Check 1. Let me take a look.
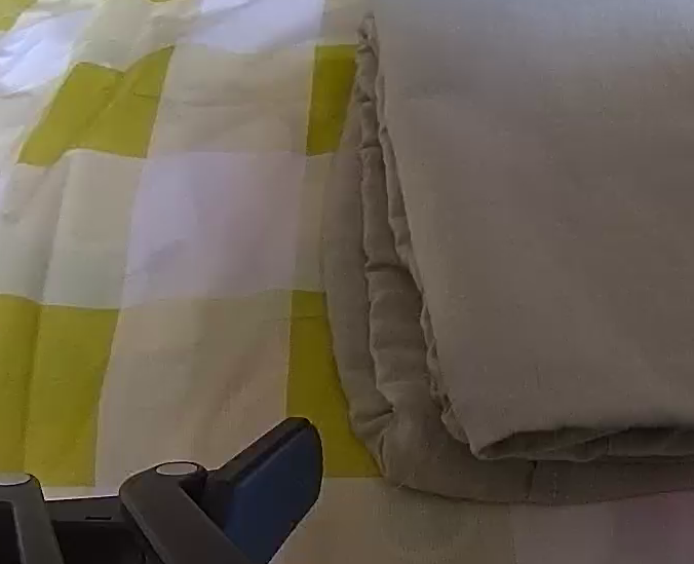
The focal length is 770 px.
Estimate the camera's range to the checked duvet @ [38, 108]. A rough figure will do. roughly 11 in
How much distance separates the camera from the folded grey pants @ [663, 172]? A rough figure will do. roughly 7 in
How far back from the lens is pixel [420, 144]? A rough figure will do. roughly 7 in
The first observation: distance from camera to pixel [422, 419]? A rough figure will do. roughly 7 in
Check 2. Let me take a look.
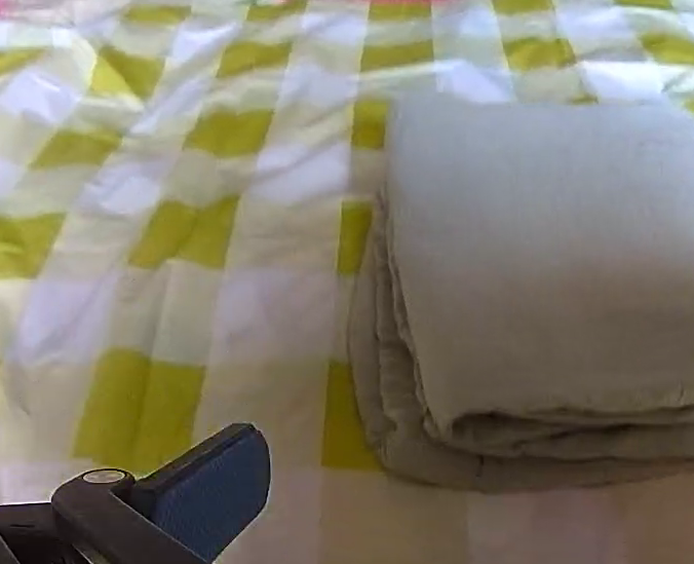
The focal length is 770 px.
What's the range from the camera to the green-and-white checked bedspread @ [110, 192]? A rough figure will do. roughly 17 in
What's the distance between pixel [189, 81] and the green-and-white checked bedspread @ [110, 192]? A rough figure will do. roughly 6 in
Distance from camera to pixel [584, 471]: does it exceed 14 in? no
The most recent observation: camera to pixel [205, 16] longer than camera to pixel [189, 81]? yes
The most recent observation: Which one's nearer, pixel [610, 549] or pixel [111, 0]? pixel [610, 549]
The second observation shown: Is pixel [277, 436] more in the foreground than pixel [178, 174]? yes
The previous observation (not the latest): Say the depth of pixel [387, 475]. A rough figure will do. roughly 7 in
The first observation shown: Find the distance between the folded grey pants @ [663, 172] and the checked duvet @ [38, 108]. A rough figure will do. roughly 9 in
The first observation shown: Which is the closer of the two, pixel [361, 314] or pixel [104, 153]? pixel [361, 314]
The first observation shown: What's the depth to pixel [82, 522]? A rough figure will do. roughly 4 in
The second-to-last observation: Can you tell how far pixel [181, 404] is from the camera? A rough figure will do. roughly 8 in
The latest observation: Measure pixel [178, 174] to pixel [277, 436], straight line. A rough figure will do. roughly 8 in
